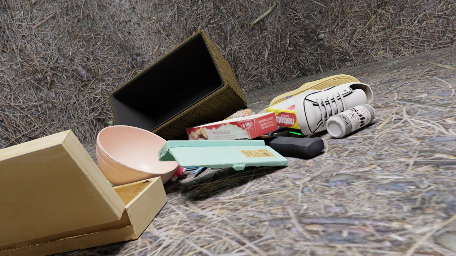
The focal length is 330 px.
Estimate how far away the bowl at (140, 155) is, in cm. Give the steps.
Edges: (97, 162), (177, 162)
Physical size across the line of sight ≈ 14.7 cm
Apparent size = 177 - 97 = 80 px
Distance from the camera = focal length × physical size / apparent size = 330 × 14.7 / 80 = 60.6 cm
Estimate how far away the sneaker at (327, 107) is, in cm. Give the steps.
Edges: (296, 117), (373, 97)
Physical size across the line of sight ≈ 17.2 cm
Apparent size = √((373 - 296)² + (117 - 97)²) = 80 px
Distance from the camera = focal length × physical size / apparent size = 330 × 17.2 / 80 = 71.0 cm
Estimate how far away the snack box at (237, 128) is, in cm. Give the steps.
Edges: (188, 138), (276, 122)
Physical size across the line of sight ≈ 19.9 cm
Apparent size = √((276 - 188)² + (138 - 122)²) = 89 px
Distance from the camera = focal length × physical size / apparent size = 330 × 19.9 / 89 = 73.8 cm
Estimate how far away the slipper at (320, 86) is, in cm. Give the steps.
Edges: (269, 104), (358, 79)
Physical size across the line of sight ≈ 26.4 cm
Apparent size = √((358 - 269)² + (104 - 79)²) = 92 px
Distance from the camera = focal length × physical size / apparent size = 330 × 26.4 / 92 = 94.7 cm
